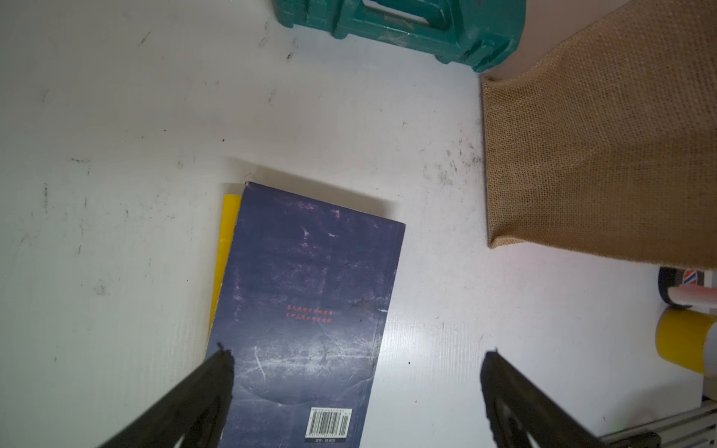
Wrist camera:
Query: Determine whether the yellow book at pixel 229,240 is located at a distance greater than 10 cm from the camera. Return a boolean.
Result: true
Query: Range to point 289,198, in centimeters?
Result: 20.5 cm.
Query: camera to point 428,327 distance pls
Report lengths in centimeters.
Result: Point 428,327 sits about 28.5 cm away.
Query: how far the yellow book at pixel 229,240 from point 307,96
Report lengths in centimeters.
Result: Around 14.2 cm, point to point.
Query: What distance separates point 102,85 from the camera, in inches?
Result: About 7.5 in from the camera.
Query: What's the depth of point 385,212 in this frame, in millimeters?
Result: Close to 264 mm.
